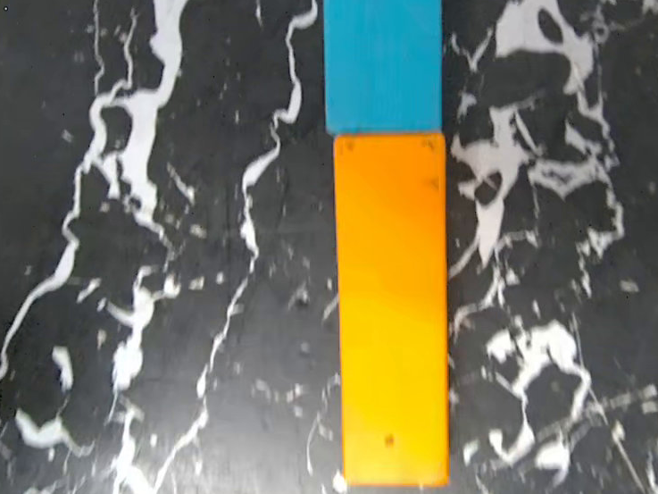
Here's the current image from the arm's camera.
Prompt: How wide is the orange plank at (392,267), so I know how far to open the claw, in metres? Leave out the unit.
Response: 0.028

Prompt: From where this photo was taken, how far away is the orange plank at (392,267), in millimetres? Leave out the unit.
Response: 154

